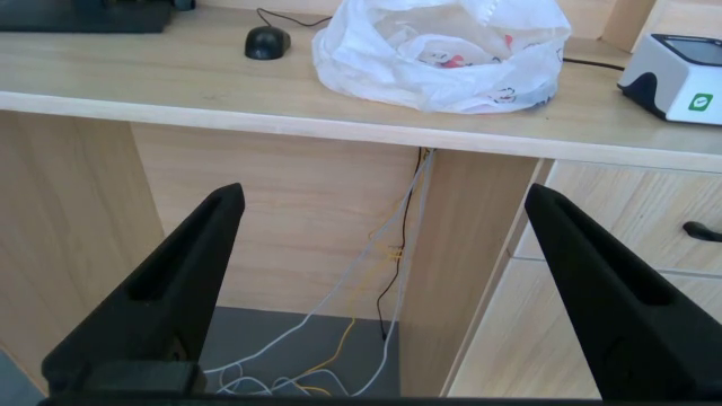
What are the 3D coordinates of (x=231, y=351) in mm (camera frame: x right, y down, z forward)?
(-408, 451, 1180)

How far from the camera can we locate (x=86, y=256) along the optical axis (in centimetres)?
81.4

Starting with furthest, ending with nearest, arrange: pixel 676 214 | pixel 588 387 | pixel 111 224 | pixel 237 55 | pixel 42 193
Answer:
pixel 111 224 > pixel 42 193 > pixel 588 387 > pixel 237 55 > pixel 676 214

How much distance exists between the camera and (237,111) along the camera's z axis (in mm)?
347

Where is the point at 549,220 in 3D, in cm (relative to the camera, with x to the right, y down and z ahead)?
(6.1, 0.3, 11.9)

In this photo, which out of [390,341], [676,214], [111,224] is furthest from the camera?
[390,341]

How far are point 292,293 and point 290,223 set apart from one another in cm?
30.6

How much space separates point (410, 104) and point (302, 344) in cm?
103.2

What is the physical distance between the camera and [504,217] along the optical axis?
45.8cm

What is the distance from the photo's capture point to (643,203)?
0.390 m

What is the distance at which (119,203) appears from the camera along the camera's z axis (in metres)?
0.897

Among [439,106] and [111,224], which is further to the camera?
[111,224]

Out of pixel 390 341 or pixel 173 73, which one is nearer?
pixel 173 73

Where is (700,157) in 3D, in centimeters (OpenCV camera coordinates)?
(32.3, -5.0, 34.9)

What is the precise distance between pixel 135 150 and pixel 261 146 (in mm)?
328

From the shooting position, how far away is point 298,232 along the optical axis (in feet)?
3.539

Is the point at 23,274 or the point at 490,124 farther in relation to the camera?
the point at 23,274

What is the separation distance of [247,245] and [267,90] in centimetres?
80.3

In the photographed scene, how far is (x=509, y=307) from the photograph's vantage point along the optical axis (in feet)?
1.647

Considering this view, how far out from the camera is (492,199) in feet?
1.641

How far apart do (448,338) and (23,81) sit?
68.0cm

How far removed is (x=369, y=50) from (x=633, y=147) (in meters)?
0.265

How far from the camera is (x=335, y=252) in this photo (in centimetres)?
111.2
